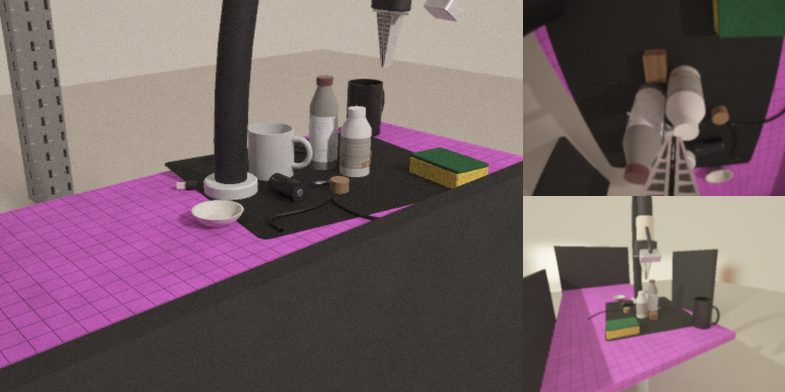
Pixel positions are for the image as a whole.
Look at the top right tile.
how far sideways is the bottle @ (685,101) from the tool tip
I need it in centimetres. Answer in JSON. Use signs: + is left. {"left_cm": -1.0}
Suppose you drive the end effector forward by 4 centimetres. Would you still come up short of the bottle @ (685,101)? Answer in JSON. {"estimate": true}
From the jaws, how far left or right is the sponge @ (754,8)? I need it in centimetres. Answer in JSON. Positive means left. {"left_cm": -9.6}
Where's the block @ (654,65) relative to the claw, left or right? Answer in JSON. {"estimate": "left"}
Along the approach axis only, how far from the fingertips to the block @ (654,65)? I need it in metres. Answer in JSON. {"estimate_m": 0.159}
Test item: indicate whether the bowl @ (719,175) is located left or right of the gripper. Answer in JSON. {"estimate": "right"}
